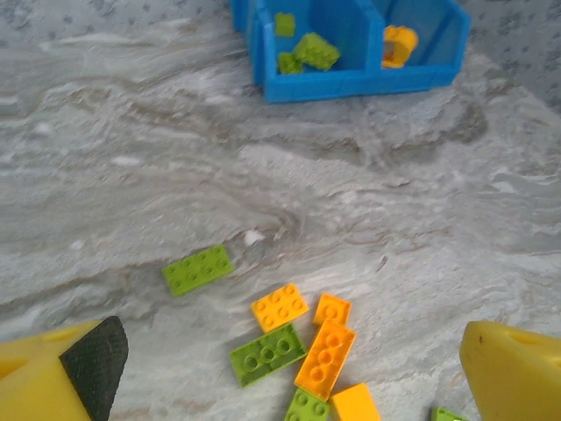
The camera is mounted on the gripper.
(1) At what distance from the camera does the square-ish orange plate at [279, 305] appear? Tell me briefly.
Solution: Depth: 32.7 cm.
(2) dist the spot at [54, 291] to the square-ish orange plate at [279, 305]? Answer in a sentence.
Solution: I'd say 21.2 cm.
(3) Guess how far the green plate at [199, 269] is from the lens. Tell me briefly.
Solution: Approximately 34.3 cm.
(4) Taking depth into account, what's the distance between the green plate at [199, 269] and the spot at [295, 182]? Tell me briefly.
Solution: About 16.1 cm, straight-line.
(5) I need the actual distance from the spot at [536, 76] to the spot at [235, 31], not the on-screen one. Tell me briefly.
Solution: Close to 58.2 cm.
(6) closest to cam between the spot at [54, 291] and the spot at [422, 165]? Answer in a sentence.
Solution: The spot at [54, 291] is in front.
